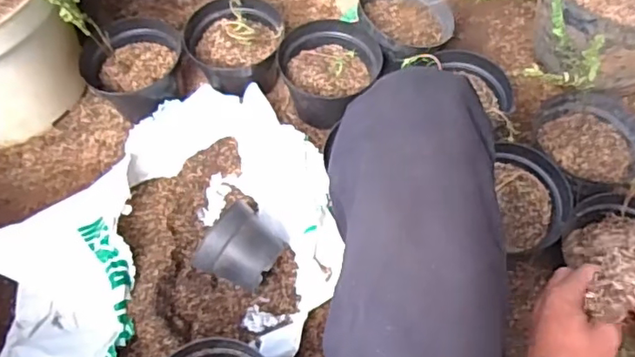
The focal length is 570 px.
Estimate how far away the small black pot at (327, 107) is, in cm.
101.5
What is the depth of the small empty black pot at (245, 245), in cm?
85.3
